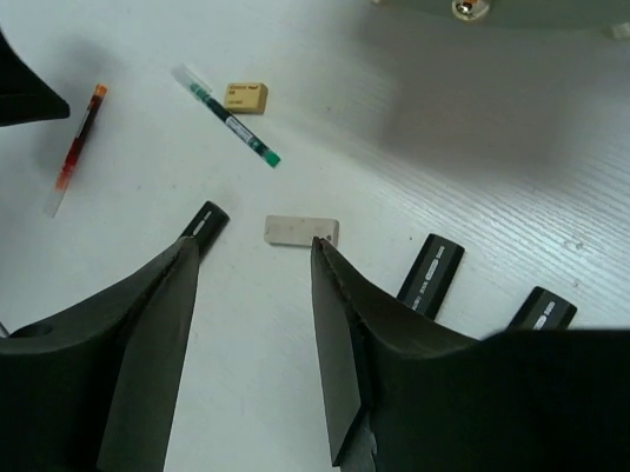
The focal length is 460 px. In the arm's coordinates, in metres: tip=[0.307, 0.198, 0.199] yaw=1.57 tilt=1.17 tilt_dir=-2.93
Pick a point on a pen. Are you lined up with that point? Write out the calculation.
Pen: at (196, 86)
Spot straight below the gripper: (385, 279)
Error right in the picture ≈ -0.157 m
Error up in the picture ≈ 0.172 m
Picture right, in the arm's axes = (cos(yaw), sin(yaw)) = (cos(1.57), sin(1.57)) = (0.001, 1.000)
Picture up, in the arm's axes = (-sin(yaw), cos(yaw)) = (-1.000, 0.001)
Move = error right × picture right + error up × picture up = -0.157 × (0.001, 1.000) + 0.172 × (-1.000, 0.001) = (-0.172, -0.157) m
Target = tip + move = (0.307, 0.198) + (-0.172, -0.157) = (0.135, 0.041) m
Length of the move = √((-0.172)² + (-0.157)²) = 0.233 m
Lined up (within 0.02 m)? 0.233 ≥ 0.02, so no
